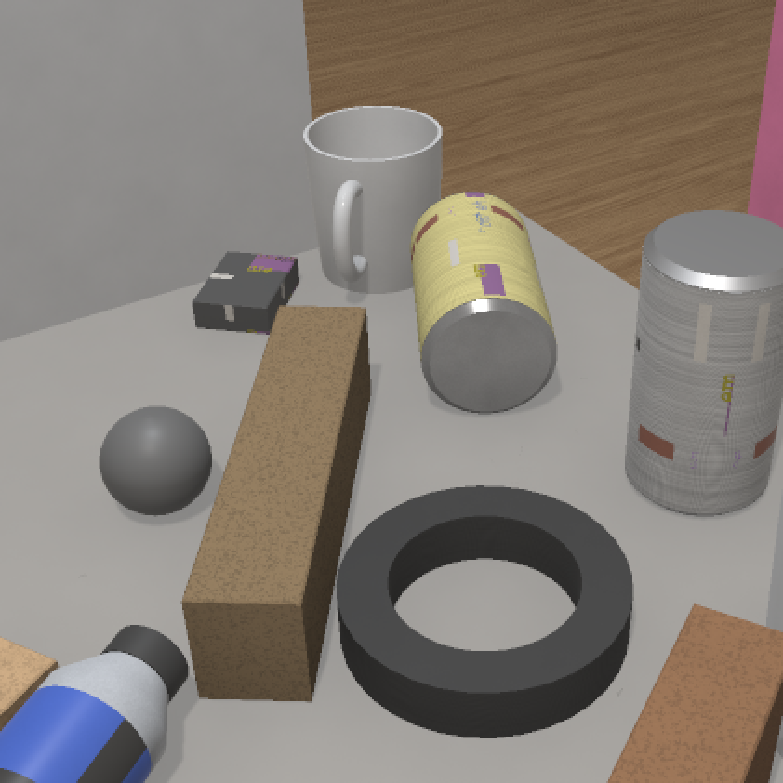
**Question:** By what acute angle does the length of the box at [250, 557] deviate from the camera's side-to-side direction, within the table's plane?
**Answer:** 84 degrees.

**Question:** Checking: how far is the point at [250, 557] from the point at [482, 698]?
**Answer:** 3.9 inches.

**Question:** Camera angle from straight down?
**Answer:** 55 degrees.

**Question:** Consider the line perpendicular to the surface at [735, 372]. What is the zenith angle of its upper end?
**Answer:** 90 degrees.

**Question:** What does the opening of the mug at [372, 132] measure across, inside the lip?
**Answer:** 2.9 inches.

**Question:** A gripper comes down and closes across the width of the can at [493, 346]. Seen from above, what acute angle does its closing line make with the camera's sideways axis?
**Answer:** 0 degrees.

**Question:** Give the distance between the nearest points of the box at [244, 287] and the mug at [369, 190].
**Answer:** 0.6 inches.

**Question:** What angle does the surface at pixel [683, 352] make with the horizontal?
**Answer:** 90 degrees.

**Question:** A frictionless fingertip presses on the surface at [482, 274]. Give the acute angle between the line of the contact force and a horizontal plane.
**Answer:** 88 degrees.

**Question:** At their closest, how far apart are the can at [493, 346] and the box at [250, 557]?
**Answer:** 1.0 inches.

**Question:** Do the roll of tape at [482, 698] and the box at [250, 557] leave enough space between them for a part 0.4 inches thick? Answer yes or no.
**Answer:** No.

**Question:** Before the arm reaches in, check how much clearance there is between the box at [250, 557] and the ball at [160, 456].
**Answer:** 0.7 inches.

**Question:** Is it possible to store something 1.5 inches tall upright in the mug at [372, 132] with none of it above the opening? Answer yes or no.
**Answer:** Yes.

